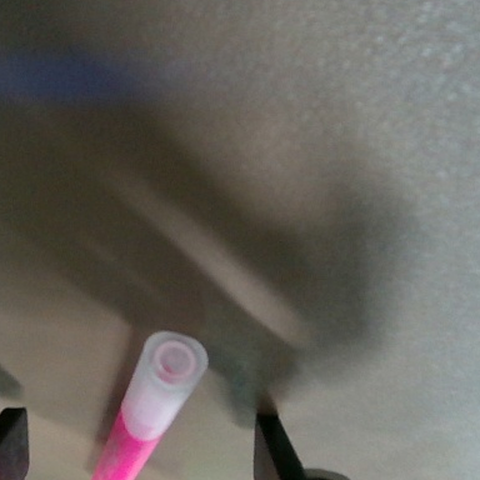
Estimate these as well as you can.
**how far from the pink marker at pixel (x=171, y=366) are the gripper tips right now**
0.064 m.

